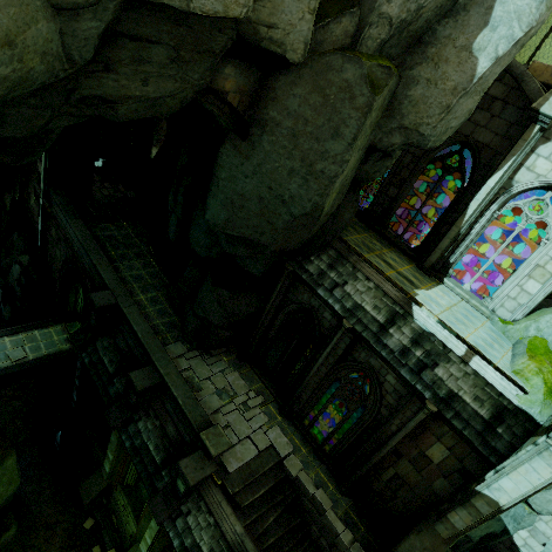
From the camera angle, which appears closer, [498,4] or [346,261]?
[498,4]

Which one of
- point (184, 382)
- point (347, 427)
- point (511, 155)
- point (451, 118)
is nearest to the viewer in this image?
point (451, 118)

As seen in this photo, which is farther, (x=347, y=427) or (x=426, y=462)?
(x=347, y=427)

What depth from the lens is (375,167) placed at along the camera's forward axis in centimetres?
1313

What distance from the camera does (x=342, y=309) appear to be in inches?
543

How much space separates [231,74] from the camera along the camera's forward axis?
8916 mm

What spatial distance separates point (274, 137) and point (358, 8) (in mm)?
3573

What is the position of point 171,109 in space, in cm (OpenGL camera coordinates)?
(-251, 398, -868)

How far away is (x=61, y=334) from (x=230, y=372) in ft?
42.1

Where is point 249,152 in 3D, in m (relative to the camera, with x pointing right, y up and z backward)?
(-0.82, 3.61, -10.81)

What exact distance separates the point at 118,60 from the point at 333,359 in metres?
11.5

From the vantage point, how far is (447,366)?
40.2 ft

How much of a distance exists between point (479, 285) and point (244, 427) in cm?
2243

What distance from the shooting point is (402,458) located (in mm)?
13193

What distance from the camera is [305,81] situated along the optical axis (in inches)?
372

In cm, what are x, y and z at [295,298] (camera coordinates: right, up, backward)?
(76, -87, -1527)

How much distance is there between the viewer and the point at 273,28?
806cm

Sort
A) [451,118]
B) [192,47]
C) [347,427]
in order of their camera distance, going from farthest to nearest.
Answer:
[347,427], [451,118], [192,47]

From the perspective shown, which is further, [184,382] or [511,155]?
[184,382]

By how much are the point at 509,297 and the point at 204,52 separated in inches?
495

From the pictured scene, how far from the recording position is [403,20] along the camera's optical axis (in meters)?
9.05

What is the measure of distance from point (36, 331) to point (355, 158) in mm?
21738

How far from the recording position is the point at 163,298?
1901cm
